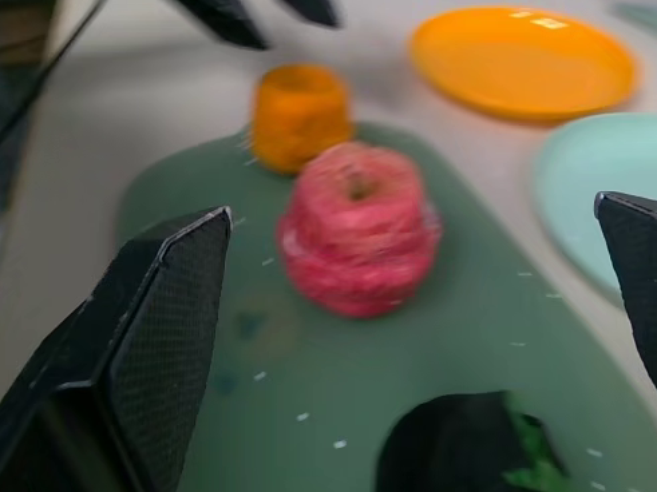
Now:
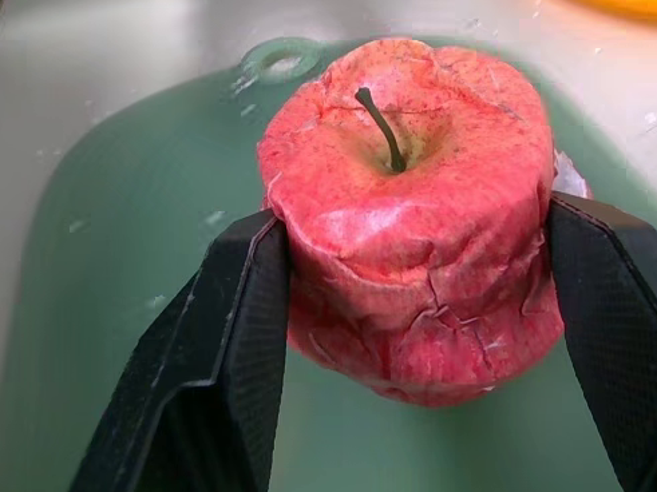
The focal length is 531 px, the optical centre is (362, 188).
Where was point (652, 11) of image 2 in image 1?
[500, 111]
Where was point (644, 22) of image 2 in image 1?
[495, 117]
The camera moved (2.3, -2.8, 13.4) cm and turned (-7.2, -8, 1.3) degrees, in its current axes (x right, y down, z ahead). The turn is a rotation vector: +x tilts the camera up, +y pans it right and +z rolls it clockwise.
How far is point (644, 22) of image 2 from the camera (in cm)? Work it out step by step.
In image 1: (495, 117)
Lens distortion: small
With the camera's turn undone = (495, 117) rotated by (7.2, 8, -1.3) degrees = (579, 38)
Disparity in x = 579 - 644 = -65 px
Pixels from centre = 579 - 362 = 217 px
Depth = (focal length · move right - pixels from centre · move ahead) / disparity = (531 · 2.3 - 217 · 13.4) / (-65) = (1221.3 - 2907.8) / (-65) = -1686.5 / (-65) = 25.9 cm
